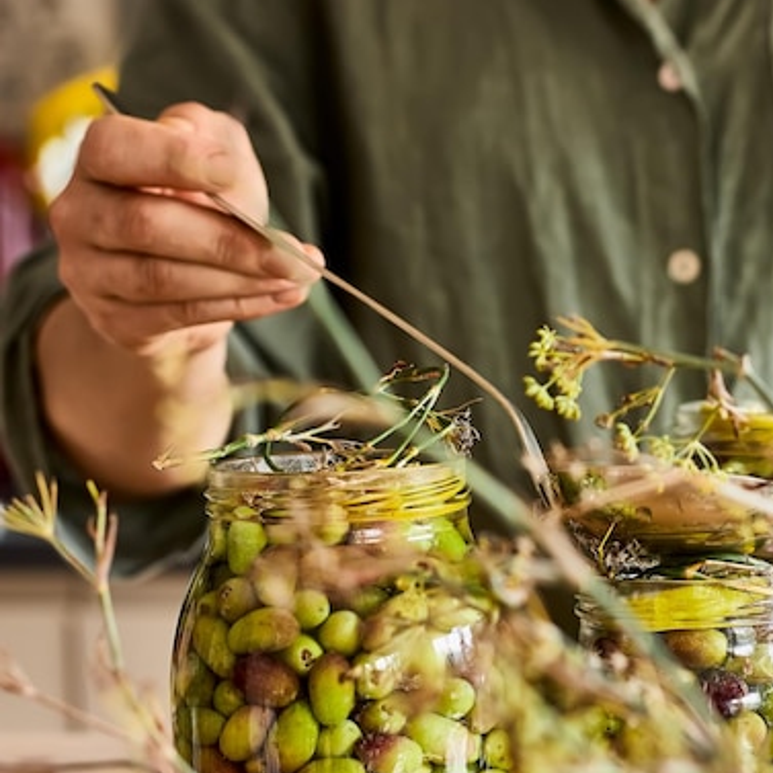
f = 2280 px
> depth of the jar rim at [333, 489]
Its depth is about 30.2 in.
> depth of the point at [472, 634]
Its depth is about 30.6 in.
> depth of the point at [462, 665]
Its depth is about 30.4 in.
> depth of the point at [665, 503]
Its depth is about 31.4 in.
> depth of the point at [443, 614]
Its depth is about 30.3 in.
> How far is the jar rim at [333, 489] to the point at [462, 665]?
Around 2.9 in.
